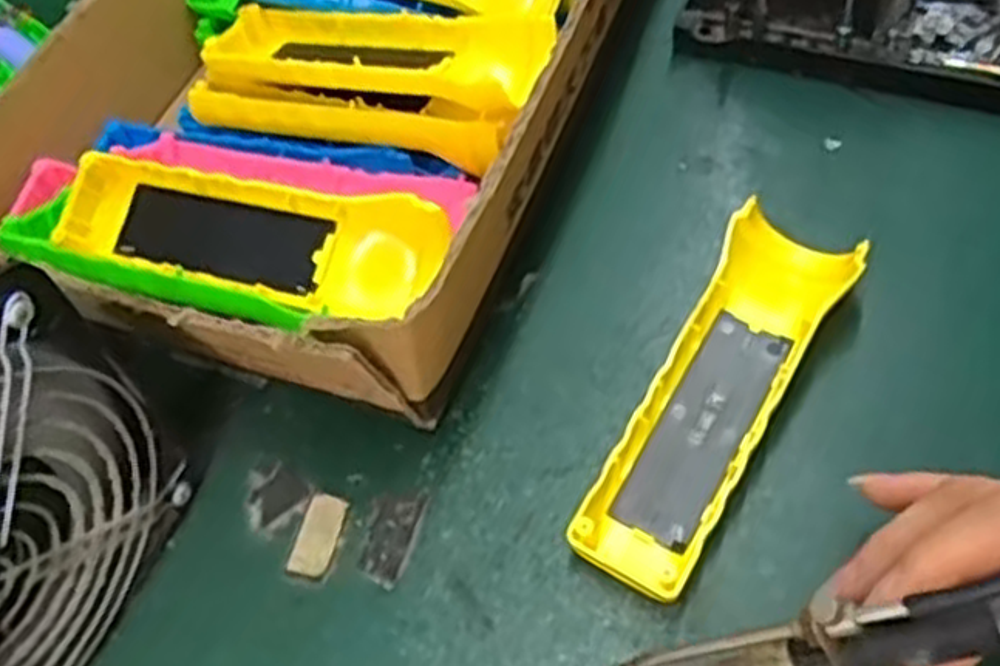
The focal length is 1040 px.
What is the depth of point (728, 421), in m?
0.368
